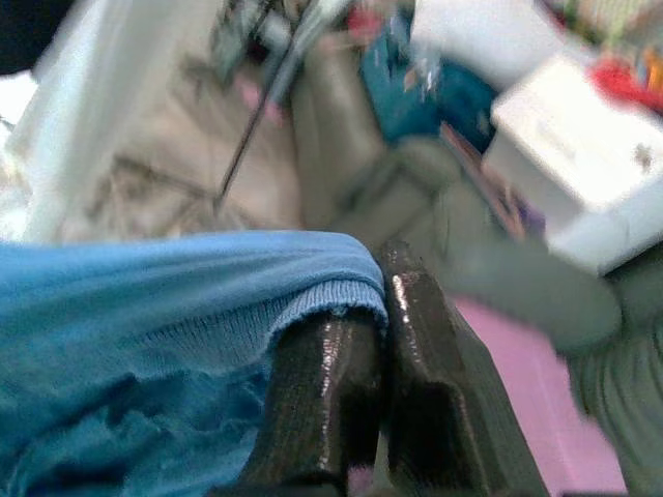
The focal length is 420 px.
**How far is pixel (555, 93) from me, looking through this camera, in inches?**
36.2 in

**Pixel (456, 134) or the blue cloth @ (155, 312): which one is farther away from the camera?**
pixel (456, 134)

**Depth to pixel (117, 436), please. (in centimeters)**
13.2 cm

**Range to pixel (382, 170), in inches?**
41.6 in

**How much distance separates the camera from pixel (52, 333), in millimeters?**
86 mm

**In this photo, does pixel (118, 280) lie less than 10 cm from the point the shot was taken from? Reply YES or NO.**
YES

